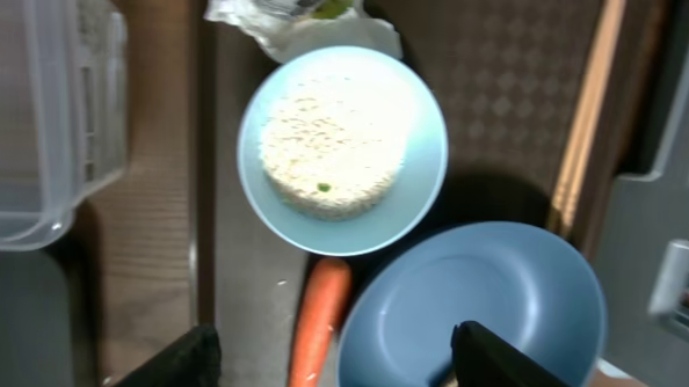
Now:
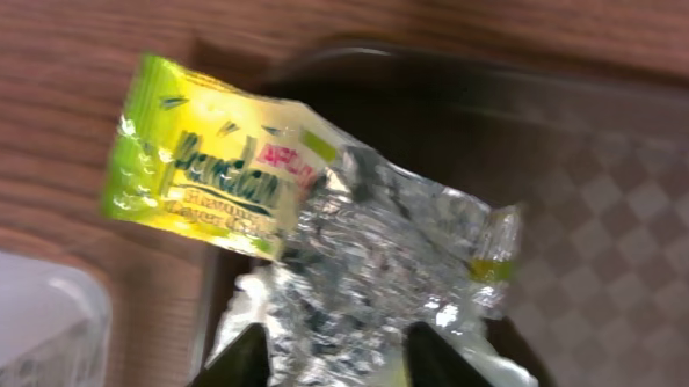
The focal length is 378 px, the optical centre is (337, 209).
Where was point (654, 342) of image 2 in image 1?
[464, 18]
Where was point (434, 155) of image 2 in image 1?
out of view
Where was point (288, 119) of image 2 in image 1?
out of view
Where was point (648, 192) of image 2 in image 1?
out of view
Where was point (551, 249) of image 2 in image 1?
out of view
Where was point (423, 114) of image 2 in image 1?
out of view
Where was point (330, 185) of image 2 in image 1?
out of view
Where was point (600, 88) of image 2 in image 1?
out of view
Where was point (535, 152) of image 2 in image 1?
out of view
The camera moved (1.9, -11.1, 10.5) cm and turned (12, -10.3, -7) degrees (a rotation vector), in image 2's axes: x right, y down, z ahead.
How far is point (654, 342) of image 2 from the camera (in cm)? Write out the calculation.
Same point in image 1: (464, 18)
Lens distortion: small
With the camera's turn undone = (464, 18) rotated by (-12, 10.3, 7) degrees = (550, 118)
Shift in y = 118 − 342 = -224 px
Pixels from centre = 118 − 209 = -91 px
Depth = (focal length × move down − pixels from centre × move ahead) ÷ shift = (378 × (-11.1) − (-91) × 10.5) ÷ (-224) = (-4195.8 − (-955.5)) ÷ (-224) = -3240.3 ÷ (-224) = 14.5 cm
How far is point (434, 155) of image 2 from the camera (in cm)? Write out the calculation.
Same point in image 1: out of view, so can't triangulate
Depth ≈ 14.4 cm
